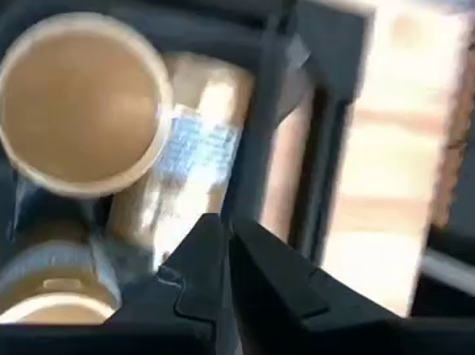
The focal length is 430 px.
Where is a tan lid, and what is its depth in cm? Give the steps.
Location: (82, 91)
Opposite edges: (82, 13), (82, 196)
Size in the image = 196 − 13 = 183 px
Real size ≈ 6.3 cm
Depth = focal length × real size / size in the image = 430 × 6.3 / 183 = 14.8 cm
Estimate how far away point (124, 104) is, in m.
0.148
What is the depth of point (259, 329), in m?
0.078
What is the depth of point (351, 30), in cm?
28.8
